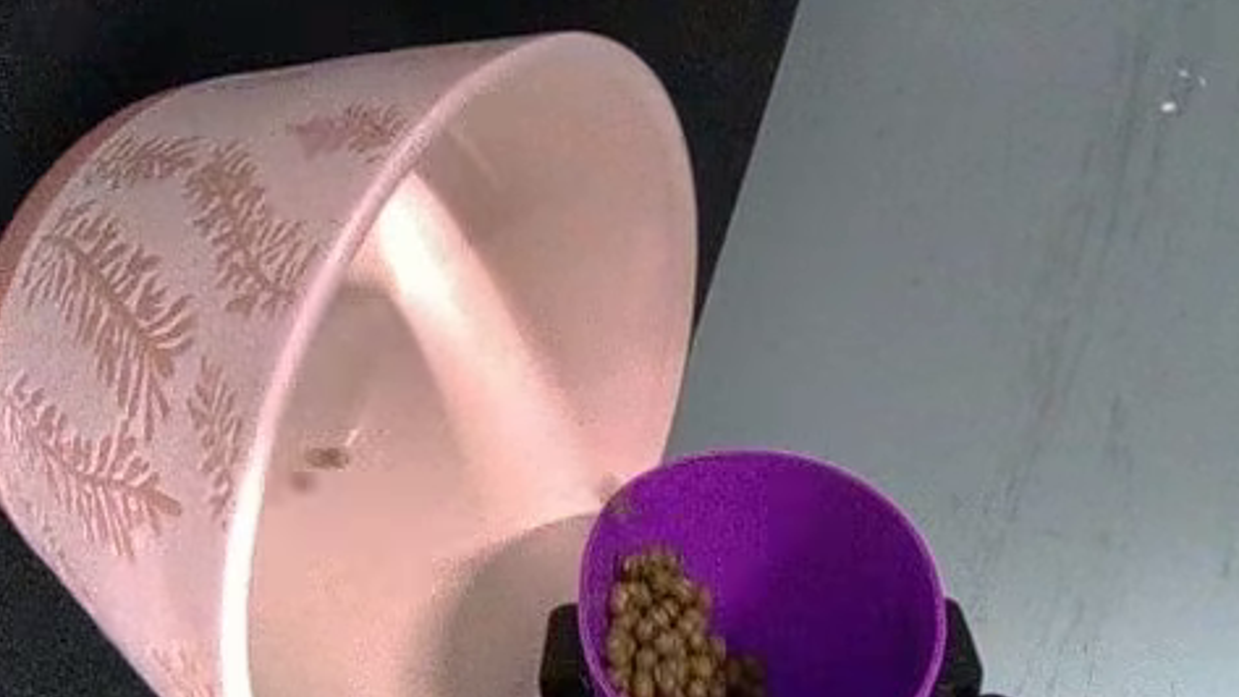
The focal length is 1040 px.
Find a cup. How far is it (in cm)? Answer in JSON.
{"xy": [823, 609], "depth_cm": 16.6}
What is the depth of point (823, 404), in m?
0.743
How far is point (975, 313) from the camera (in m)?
0.726
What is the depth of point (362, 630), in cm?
20.3
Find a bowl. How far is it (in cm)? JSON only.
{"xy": [108, 315], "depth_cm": 13.8}
